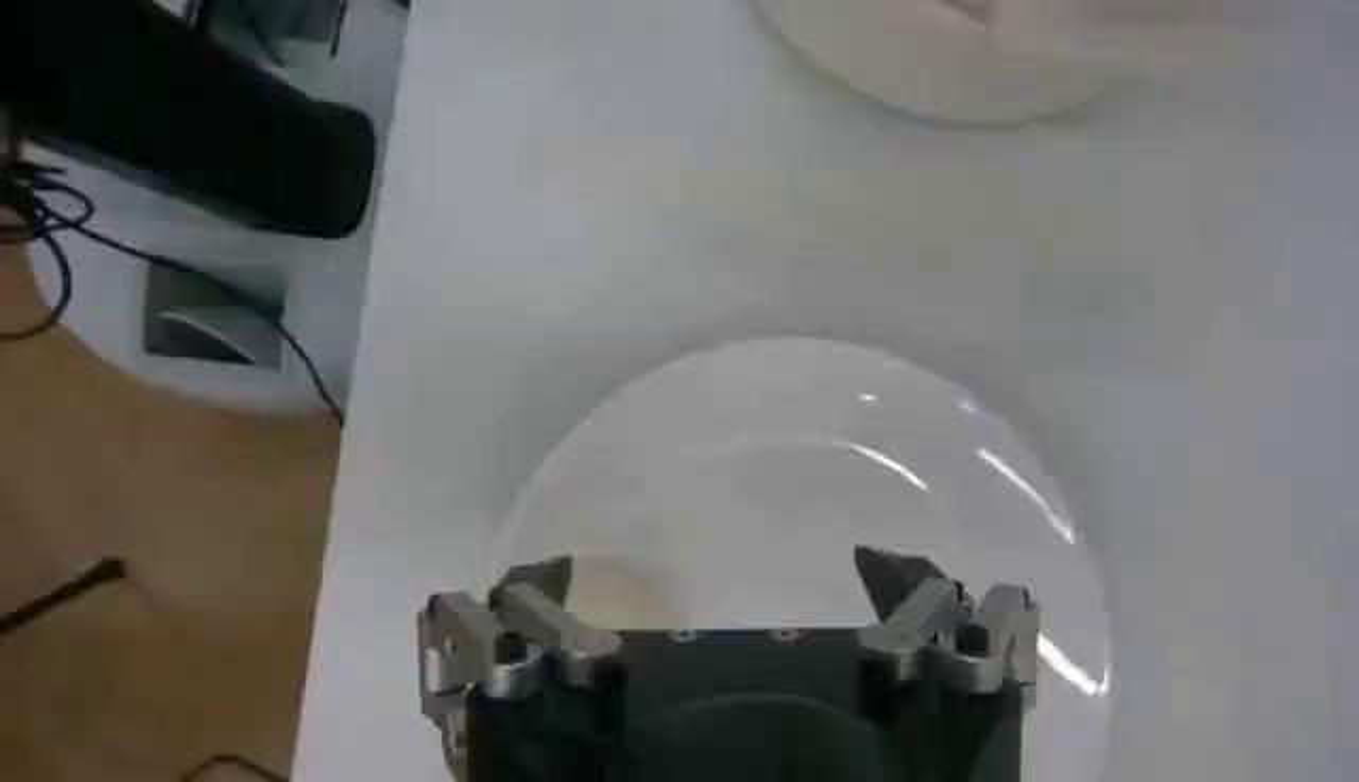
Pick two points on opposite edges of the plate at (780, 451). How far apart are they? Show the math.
Physical span ≈ 28.2 cm
Opposite edges: (575, 427), (1106, 619)
Span in the image = sqrt((1106 - 575)^2 + (619 - 427)^2) = 565 px
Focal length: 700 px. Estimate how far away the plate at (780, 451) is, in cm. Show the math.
Depth = focal length * physical span / span in the image = 700 * 28.2 / 565 = 34.9 cm
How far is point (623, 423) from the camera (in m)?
0.33
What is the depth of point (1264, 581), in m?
0.37
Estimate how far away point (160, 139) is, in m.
0.66
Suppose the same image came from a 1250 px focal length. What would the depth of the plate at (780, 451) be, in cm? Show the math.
Depth = focal length * physical span / span in the image = 1250 * 28.2 / 565 = 62.4 cm
